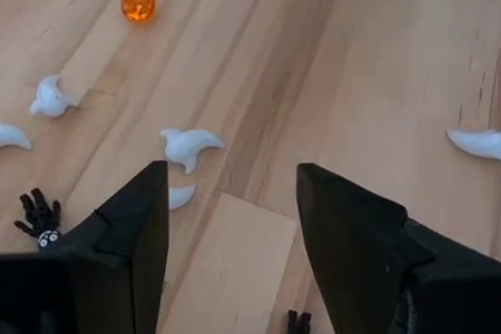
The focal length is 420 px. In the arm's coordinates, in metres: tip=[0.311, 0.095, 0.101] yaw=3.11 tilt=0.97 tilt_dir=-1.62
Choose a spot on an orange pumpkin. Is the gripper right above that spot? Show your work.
Orange pumpkin: at (137, 3)
Going straight down, the gripper lands at: (229, 284)
Offset right in the image ≈ -0.057 m
Offset up in the image ≈ 0.169 m
Image right, in the arm's axes = (cos(yaw), sin(yaw)) = (cos(3.11), sin(3.11)) = (-1.000, 0.032)
Image up, in the arm's axes = (-sin(yaw), cos(yaw)) = (-0.032, -1.000)
Move = offset right * image right + offset up * image up = -0.057 * (-1.000, 0.032) + 0.169 * (-0.032, -1.000) = (0.052, -0.171) m
New position = tip + move = (0.311, 0.095) + (0.052, -0.171) = (0.363, -0.076) m
Distance to move = sqrt(0.052^2 + (-0.171)^2) = 0.179 m
Lined up (within 0.02 m)? 0.179 >= 0.02, so no
